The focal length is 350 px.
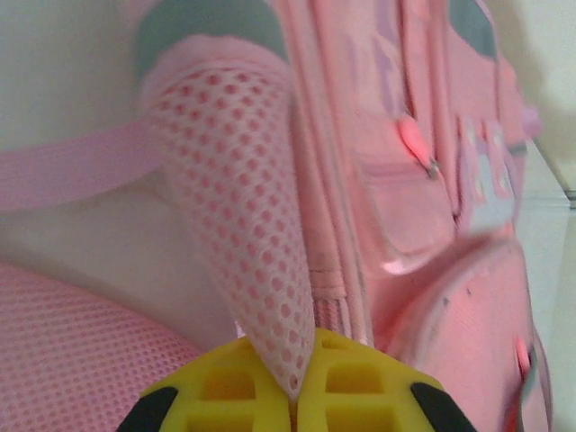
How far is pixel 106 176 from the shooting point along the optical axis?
0.516 feet

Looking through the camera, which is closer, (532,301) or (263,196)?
(263,196)

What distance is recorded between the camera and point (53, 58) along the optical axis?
0.478 feet

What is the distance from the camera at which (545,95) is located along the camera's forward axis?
472mm

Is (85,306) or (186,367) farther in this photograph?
(85,306)

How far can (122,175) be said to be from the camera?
6.36 inches

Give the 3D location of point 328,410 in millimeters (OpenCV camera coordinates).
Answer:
(7, 32, 57)

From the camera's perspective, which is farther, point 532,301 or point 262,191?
point 532,301

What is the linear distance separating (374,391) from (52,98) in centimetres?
16.2

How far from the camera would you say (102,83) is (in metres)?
0.157

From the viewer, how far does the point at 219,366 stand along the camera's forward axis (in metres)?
0.071

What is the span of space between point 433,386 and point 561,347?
74.1 centimetres

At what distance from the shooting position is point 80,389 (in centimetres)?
14.1

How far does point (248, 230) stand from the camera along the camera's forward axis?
6.2 cm

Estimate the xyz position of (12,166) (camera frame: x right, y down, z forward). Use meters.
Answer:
(-0.108, -0.018, 0.137)

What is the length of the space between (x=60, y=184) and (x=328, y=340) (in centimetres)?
13.0

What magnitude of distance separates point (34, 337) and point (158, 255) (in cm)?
5.9

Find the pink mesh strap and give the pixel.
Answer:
(243,224)
